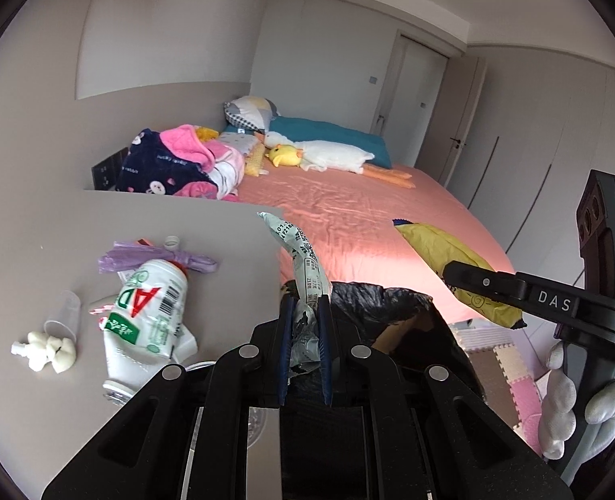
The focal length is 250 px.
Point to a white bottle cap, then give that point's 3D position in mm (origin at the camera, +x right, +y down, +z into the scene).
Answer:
(170, 242), at (-187, -10, 304)

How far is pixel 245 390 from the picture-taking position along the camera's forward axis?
0.064m

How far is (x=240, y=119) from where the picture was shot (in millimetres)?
1614

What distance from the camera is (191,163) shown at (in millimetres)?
558

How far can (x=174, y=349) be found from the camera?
180mm

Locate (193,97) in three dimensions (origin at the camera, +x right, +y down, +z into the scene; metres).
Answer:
(-0.554, -0.738, 0.944)

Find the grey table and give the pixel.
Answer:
(45, 242)

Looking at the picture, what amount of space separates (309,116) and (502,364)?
10.084ft

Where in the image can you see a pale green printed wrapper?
[302, 258]

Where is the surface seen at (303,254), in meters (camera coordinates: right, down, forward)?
(-0.002, 0.002, 0.142)

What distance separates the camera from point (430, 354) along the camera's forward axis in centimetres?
43.9

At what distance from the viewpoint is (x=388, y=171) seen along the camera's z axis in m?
1.687

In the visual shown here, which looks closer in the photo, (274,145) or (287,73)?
(274,145)

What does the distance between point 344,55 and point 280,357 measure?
3.178 metres

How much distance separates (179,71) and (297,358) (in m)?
1.116

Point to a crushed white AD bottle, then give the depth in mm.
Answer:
[150, 318], 174 mm

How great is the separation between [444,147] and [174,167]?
296.9 centimetres

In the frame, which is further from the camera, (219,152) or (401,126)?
(401,126)

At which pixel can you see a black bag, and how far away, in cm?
(387, 302), 48.3 cm

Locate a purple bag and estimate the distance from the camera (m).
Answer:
[133, 257], 0.207 m

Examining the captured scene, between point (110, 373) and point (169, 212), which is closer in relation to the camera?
point (110, 373)

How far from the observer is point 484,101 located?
1.853m

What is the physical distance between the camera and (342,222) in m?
1.087
